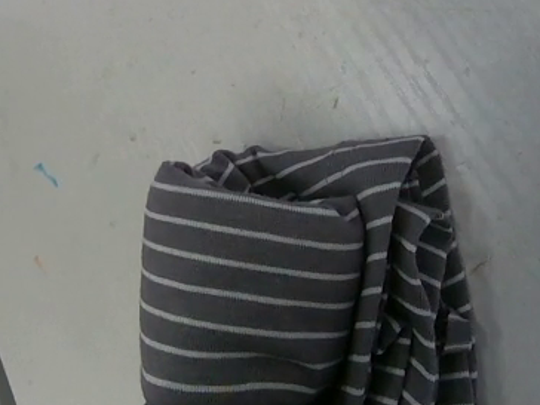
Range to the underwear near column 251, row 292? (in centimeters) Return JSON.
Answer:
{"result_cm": 9.6}
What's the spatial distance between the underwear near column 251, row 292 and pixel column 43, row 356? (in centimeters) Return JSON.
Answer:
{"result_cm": 20.5}
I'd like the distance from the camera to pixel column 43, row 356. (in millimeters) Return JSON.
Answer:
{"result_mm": 266}
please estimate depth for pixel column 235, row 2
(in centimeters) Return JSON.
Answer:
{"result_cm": 14.6}
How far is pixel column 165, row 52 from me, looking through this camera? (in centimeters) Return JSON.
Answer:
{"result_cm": 16.6}
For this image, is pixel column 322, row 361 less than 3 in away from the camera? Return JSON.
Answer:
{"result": false}
